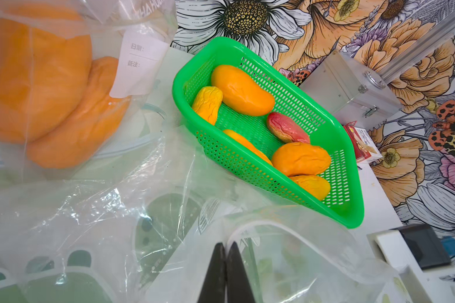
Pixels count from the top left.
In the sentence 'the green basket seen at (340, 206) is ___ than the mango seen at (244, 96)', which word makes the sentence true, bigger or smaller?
bigger
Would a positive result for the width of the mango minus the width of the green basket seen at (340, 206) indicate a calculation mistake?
yes
